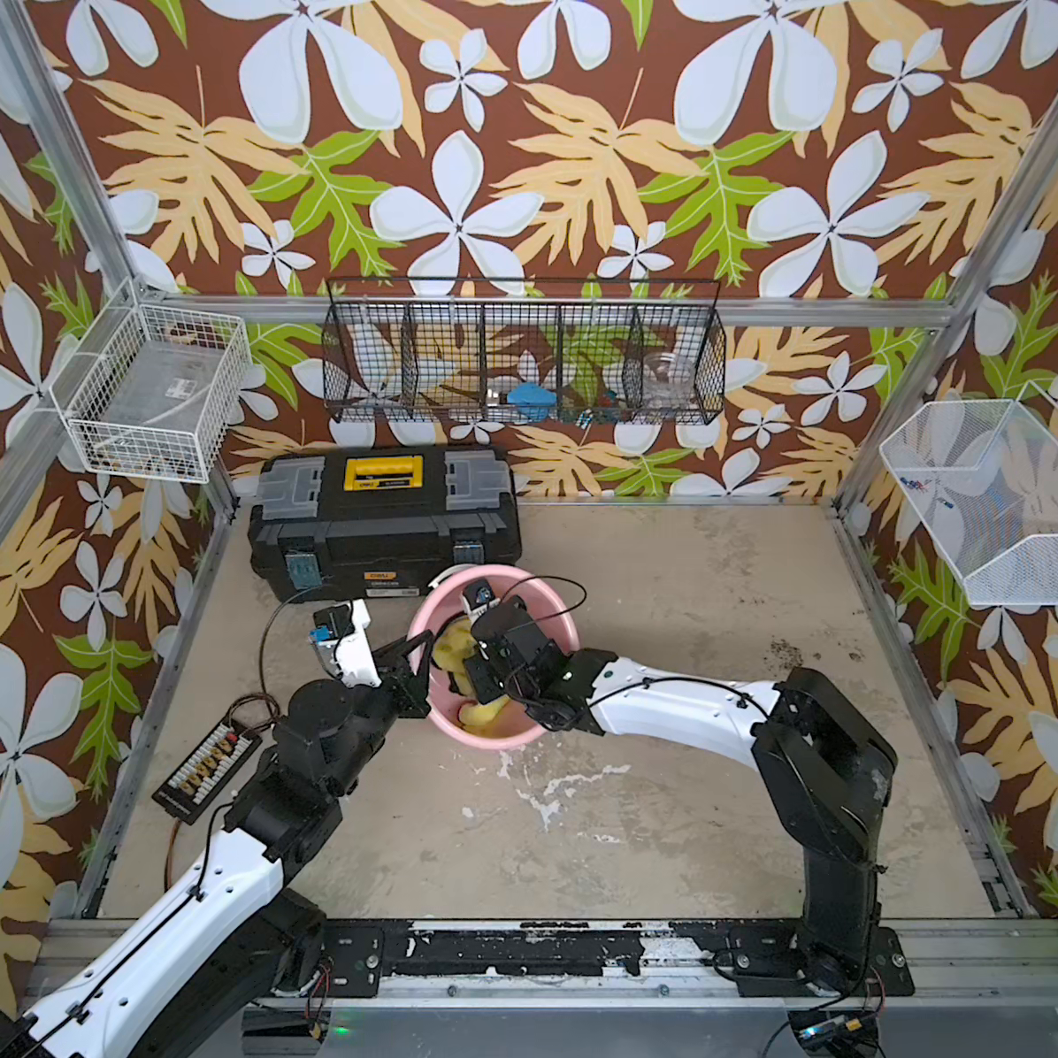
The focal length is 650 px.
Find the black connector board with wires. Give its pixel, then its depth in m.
(188, 791), 0.870 m
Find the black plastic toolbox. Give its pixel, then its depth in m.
(368, 519), 0.966 m
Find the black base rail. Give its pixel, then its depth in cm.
(339, 959), 75.5 cm
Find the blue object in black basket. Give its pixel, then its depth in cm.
(534, 400), 96.3 cm
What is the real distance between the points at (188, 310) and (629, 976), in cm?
104.3
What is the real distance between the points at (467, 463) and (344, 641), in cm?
45.6
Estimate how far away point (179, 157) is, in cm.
81.1
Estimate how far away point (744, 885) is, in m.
0.820
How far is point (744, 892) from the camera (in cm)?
81.0
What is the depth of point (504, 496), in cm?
99.2
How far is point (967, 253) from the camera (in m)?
0.907
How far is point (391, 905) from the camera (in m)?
0.804
